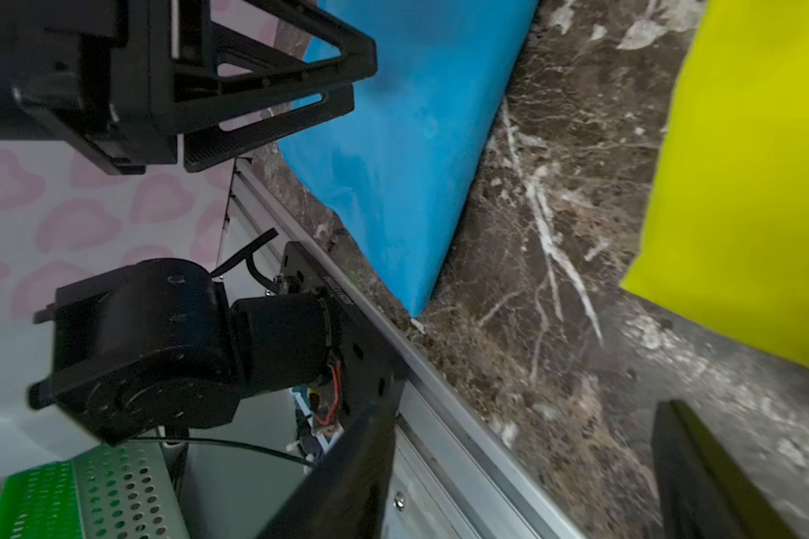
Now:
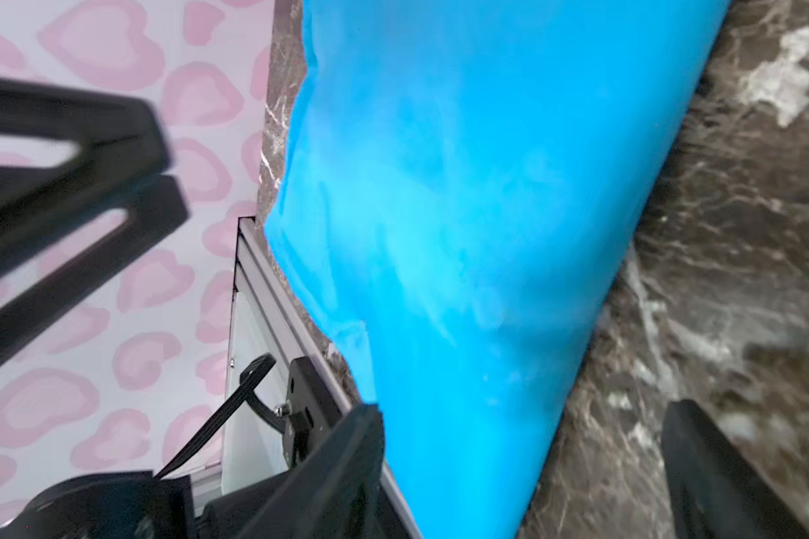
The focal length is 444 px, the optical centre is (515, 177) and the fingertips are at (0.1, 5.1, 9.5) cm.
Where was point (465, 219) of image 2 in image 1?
[422, 90]
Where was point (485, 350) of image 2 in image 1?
[428, 155]
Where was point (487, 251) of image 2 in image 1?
[433, 103]
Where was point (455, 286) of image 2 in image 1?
[417, 124]
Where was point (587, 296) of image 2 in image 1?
[482, 113]
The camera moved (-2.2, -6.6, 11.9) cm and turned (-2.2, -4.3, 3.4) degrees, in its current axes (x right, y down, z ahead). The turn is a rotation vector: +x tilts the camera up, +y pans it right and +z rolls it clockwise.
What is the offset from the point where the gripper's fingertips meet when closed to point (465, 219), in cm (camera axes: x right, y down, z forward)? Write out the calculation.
In image 1: (422, 90)
Lens distortion: small, but non-square pixels can throw off triangulation
Estimated depth ≈ 13.5 cm
Right of the camera = (x - centre x) * depth / focal length = (465 - 515) * 13.5 / 444 = -1.5 cm
Down from the camera = (y - centre y) * depth / focal length = (219 - 177) * 13.5 / 444 = 1.3 cm
Offset = (right, down, depth) - fingertips = (-1.5, 1.3, 13.5) - (0.1, 5.1, 9.5) = (-1.6, -3.8, 4.0) cm
Between the fingers? no
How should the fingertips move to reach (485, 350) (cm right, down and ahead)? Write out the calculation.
In image 1: (428, 155)
Lens distortion: small
Corrected for the turn = (428, 155) rotated by (2.2, 4.3, -3.4) degrees = (460, 142)
Disparity in y = 142 - 350 = -208 px
Pixels from centre = 142 - 177 = -35 px
Depth = (focal length * move down - pixels from centre * move ahead) / disparity = (444 * (-6.6) - (-35) * 11.9) / (-208) = (-2930.4 - (-416.5)) / (-208) = -2513.9 / (-208) = 12.1 cm
Right of the camera ≈ -0.8 cm
Down from the camera ≈ 4.4 cm
Offset = (right, down, depth) - fingertips = (-0.8, 4.4, 12.1) - (0.1, 5.1, 9.5) = (-0.9, -0.7, 2.6) cm
Between the fingers? no
